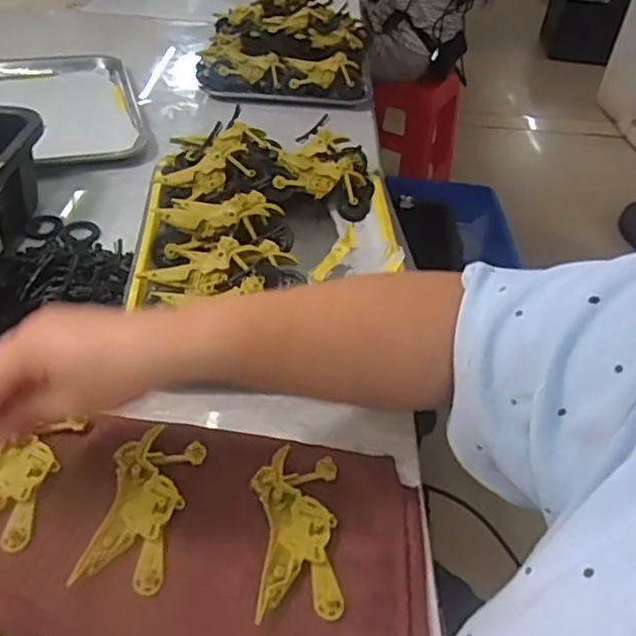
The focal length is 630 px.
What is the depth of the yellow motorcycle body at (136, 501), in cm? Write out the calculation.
Endpoints: (196, 441), (138, 595)
Actual size ~ 10.0 cm
Size in pixels = sqrt((196 - 138)**2 + (595 - 441)**2) = 165 px
Depth = focal length * actual size / size in pixels = 630 * 10.0 / 165 = 38.2 cm
